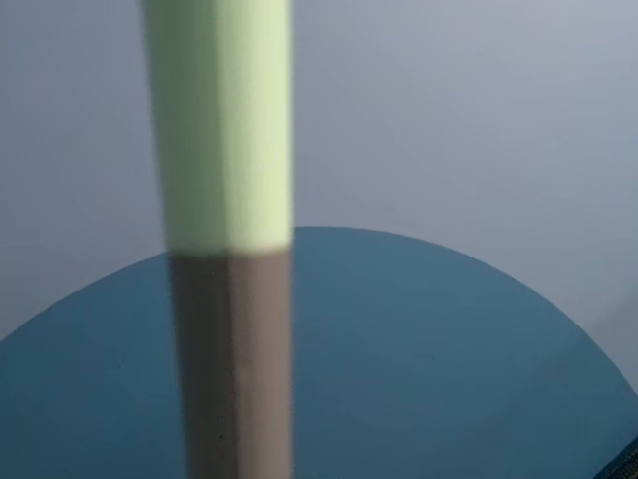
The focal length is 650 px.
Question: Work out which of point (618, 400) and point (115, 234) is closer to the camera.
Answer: Point (115, 234)

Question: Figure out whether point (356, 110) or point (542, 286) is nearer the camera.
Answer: Point (356, 110)

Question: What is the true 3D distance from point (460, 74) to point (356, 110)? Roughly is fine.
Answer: 0.07m

